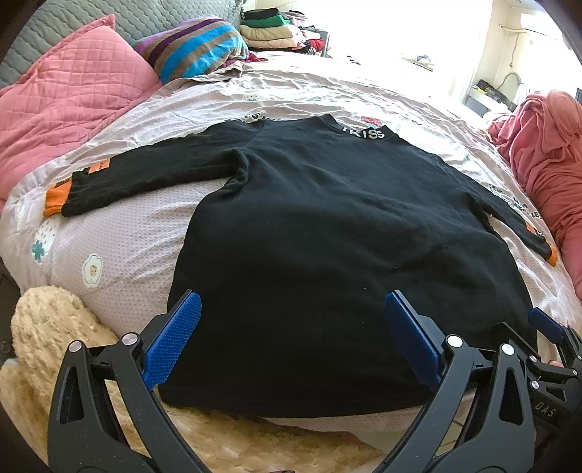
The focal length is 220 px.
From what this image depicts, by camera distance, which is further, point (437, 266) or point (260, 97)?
point (260, 97)

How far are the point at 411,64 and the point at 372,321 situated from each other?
3.14 m

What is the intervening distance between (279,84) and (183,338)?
2.258 feet

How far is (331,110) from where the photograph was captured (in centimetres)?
47.8

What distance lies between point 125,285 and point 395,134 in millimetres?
502

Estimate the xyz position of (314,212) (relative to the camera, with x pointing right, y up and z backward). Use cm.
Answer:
(2.2, 1.8, -20.9)

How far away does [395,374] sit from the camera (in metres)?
0.13

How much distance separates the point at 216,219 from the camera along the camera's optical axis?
0.18 m

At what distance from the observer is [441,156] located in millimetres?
415

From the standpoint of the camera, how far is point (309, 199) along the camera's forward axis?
0.23 m

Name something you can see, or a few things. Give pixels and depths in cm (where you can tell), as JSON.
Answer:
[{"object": "cream fluffy rug", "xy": [44, 328]}, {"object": "black long-sleeved sweater", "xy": [327, 233], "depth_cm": 19.7}]

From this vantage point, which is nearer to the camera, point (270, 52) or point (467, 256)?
point (467, 256)

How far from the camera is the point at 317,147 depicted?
328 millimetres

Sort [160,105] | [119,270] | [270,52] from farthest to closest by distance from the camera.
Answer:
[270,52] > [160,105] > [119,270]

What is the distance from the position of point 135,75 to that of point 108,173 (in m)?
0.50

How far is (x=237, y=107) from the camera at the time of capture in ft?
1.41

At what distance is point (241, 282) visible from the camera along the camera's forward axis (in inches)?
6.35

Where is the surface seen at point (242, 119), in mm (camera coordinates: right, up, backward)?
(-90, 211, -377)
